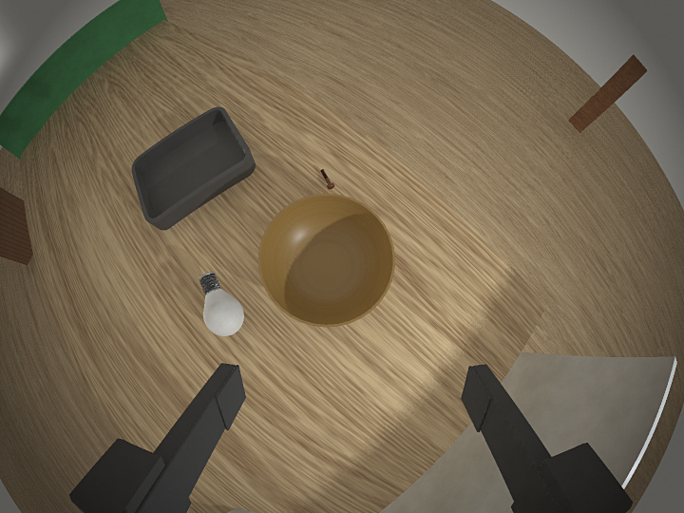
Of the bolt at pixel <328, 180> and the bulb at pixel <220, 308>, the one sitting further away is the bolt.
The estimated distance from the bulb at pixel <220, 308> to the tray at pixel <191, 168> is ten inches.
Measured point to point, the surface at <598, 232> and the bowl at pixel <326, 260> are eighty-seven inches apart.
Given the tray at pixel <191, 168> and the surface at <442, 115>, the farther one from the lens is the surface at <442, 115>.
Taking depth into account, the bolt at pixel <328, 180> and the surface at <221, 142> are eight inches apart.
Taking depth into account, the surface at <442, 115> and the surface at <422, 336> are sixty-four inches apart.
